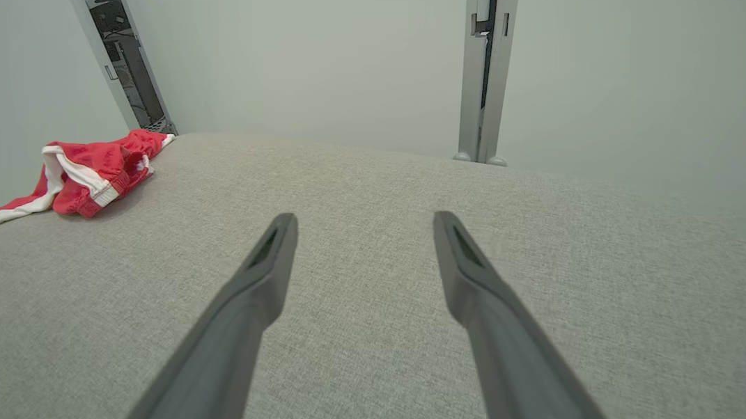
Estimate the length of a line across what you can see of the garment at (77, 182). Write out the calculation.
Actual size ~ 8.0 cm
Edge pixels: (71, 143), (82, 214)
Size in the image = sqrt((82 - 71)**2 + (214 - 143)**2) = 72 px
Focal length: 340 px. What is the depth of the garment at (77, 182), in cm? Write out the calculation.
Depth = focal length * actual size / size in the image = 340 * 8.0 / 72 = 37.8 cm
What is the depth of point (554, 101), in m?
0.594
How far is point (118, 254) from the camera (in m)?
0.326
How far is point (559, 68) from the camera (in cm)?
56.4
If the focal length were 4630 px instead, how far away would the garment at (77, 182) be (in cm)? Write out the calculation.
Depth = focal length * actual size / size in the image = 4630 * 8.0 / 72 = 514.4 cm
